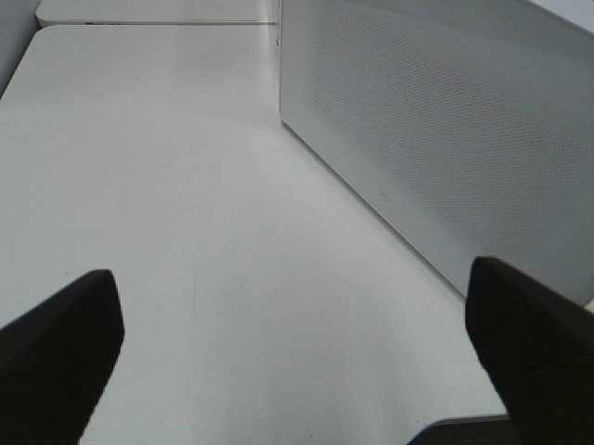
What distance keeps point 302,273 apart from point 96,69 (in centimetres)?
41.3

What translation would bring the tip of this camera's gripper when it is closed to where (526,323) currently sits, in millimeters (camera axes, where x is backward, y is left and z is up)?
(24, -49, 6)

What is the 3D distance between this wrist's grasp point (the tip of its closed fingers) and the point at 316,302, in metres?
0.29

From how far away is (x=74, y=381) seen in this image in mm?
97

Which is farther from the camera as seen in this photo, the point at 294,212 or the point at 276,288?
the point at 294,212

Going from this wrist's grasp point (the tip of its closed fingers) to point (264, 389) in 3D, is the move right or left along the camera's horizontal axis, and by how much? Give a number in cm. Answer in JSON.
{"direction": "left", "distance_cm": 2.4}

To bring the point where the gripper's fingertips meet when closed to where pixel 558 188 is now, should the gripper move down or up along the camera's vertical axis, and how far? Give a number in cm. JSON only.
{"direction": "up", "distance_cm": 4.0}

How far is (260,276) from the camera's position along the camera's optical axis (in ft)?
1.37

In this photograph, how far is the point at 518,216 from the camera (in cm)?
31.1

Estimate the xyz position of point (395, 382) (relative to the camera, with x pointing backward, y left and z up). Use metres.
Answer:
(-0.360, -0.078, -0.141)

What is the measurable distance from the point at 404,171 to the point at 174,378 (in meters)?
0.25

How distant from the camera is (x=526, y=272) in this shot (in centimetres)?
32.7

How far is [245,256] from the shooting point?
1.410 ft

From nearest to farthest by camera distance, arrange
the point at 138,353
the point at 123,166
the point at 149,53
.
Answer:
1. the point at 138,353
2. the point at 123,166
3. the point at 149,53

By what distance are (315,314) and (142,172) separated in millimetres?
244

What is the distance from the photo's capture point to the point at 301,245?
1.444 ft

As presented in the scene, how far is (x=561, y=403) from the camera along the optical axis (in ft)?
0.28

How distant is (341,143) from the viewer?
45.8cm

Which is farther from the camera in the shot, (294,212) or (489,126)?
(294,212)

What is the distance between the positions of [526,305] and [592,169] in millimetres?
198

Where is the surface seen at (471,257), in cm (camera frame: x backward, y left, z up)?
(-36.9, -14.2, -4.4)

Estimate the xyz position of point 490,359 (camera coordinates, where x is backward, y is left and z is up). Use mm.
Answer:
(-112, -47, -38)

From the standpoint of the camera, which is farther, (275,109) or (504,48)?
(275,109)

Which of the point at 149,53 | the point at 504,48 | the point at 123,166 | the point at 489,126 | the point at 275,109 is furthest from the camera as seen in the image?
the point at 149,53

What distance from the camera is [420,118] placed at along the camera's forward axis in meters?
0.35

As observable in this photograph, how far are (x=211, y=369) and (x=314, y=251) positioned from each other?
140 mm

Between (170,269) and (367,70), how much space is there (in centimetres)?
24.5
